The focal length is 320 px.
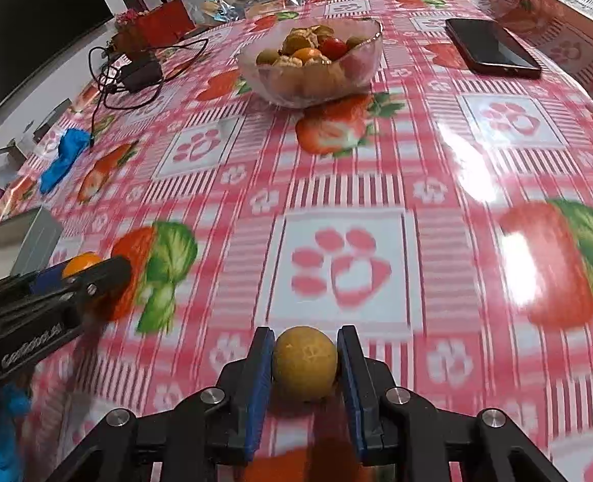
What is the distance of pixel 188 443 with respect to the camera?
5.7 centimetres

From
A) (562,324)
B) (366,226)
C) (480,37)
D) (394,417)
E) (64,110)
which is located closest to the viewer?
(394,417)

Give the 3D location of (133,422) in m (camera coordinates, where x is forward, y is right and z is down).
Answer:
(0.062, -0.041, 0.045)

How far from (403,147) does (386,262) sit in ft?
0.278

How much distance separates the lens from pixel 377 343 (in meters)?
0.123

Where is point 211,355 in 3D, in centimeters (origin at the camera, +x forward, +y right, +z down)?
(13.9, -4.1, 5.4)

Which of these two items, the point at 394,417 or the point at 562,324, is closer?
the point at 394,417

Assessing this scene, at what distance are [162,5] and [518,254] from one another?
295.0cm

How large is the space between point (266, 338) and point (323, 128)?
0.161 metres

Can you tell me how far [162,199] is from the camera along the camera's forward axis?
22.1 cm

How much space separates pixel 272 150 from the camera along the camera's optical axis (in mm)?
217

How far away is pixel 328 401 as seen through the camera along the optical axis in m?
0.114

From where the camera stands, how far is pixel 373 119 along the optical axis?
20.9 centimetres

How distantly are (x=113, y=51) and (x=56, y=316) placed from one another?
2.790 metres

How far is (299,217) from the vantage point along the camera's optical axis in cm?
17.2

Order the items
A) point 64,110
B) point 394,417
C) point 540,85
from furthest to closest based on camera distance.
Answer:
point 64,110 → point 540,85 → point 394,417

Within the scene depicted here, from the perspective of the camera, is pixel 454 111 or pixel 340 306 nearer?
pixel 340 306

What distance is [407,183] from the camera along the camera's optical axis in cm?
16.8

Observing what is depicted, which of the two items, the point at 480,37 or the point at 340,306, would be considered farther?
the point at 480,37

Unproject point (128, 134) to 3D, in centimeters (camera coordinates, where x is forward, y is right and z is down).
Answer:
(32.4, -20.1, -12.8)

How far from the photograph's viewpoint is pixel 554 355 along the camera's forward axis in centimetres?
9.4

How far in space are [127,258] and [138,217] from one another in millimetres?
37

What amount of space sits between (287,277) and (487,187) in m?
0.121
